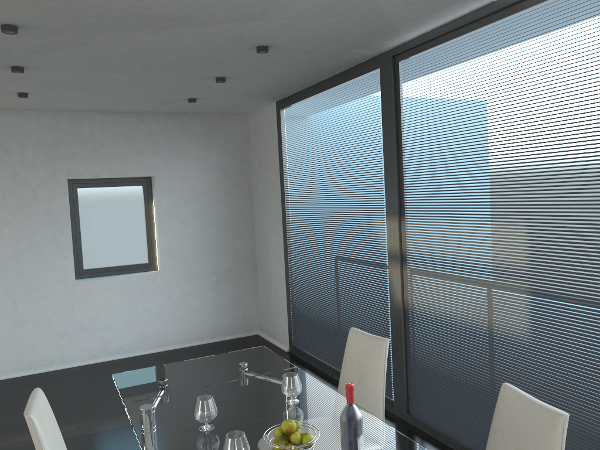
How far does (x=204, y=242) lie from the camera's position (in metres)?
6.14

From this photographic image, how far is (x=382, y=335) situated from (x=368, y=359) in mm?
1425

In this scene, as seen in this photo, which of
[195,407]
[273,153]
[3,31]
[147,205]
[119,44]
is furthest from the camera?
[147,205]

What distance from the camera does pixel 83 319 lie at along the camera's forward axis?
5.58m

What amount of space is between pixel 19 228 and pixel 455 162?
14.3 ft

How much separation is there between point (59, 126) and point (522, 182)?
4618 millimetres

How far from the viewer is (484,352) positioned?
312 cm

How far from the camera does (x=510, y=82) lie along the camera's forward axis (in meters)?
2.81

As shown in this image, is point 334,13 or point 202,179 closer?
point 334,13

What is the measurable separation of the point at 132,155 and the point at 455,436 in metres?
4.30

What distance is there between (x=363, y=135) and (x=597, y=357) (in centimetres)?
230

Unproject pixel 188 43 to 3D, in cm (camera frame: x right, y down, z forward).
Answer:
(-71, -115, 330)

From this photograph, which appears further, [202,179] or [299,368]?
[202,179]

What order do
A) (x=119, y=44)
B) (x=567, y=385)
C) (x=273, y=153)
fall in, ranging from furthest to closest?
(x=273, y=153) > (x=119, y=44) > (x=567, y=385)

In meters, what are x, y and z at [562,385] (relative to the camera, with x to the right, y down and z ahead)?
(1.32, 0.81, 2.61)

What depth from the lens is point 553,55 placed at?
2562 millimetres

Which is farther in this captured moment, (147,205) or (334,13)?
(147,205)

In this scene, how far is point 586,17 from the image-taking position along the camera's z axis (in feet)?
7.86

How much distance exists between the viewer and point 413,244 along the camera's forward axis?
12.0ft

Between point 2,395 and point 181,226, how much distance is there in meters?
2.41

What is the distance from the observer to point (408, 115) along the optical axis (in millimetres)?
3601

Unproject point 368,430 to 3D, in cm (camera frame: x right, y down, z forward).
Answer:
(28, 84, 211)

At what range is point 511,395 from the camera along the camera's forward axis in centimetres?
189
